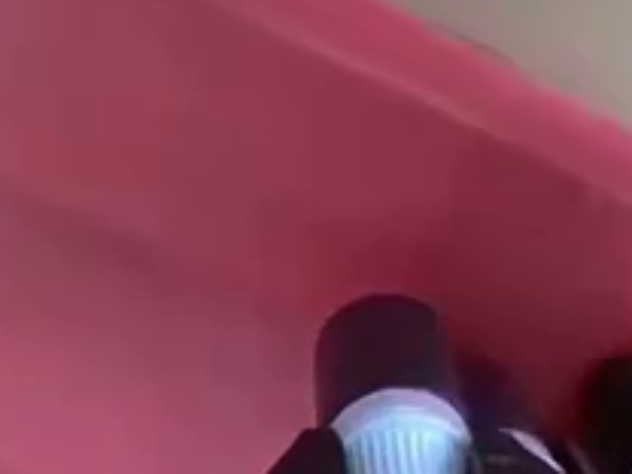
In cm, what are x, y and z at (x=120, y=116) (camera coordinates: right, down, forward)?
(-2.7, -1.6, 13.6)

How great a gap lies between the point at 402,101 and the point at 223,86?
2.5 centimetres

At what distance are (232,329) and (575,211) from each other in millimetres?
53

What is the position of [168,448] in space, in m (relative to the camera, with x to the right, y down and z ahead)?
(-0.023, 0.033, 0.152)

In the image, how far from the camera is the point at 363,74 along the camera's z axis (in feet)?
0.449

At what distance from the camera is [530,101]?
0.458 ft

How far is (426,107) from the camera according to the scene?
0.139 metres

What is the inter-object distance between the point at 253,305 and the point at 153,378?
1.9 centimetres

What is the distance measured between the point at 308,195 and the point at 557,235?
37 mm

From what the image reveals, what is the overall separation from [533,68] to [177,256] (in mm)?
57

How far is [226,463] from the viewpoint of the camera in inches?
6.03

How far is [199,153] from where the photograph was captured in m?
0.139

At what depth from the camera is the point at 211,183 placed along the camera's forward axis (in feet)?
0.460

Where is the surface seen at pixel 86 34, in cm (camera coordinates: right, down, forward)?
(-3.0, -2.7, 13.3)

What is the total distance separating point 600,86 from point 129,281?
7.3 centimetres

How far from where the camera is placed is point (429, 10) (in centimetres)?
13.5

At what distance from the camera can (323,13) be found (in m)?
0.134

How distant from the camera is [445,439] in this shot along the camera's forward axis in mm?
105
